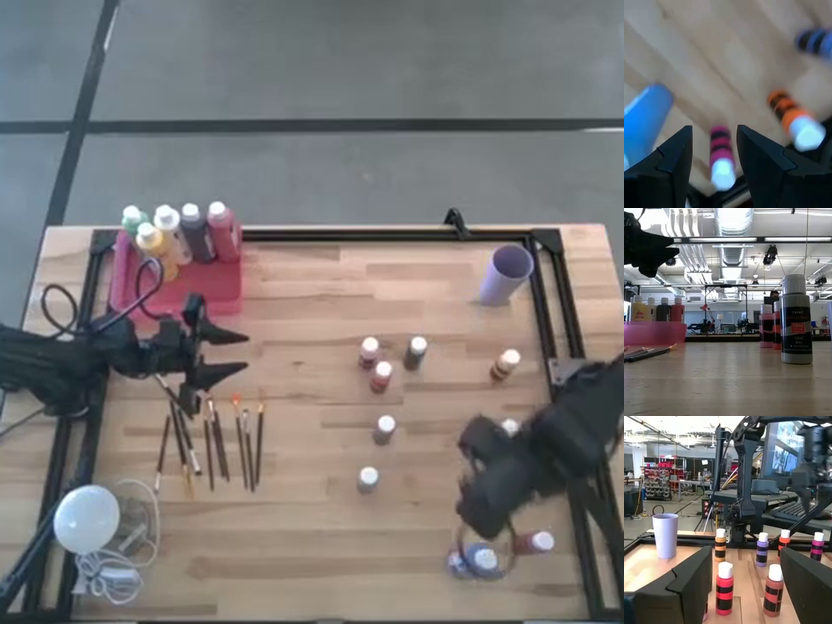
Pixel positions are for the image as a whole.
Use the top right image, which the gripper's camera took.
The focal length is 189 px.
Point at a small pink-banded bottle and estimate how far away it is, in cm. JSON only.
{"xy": [719, 153], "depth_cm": 23.8}
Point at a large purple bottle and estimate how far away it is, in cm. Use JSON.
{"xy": [630, 127], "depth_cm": 17.2}
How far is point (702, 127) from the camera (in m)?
0.303
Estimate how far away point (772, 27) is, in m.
0.237
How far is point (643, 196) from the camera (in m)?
0.037
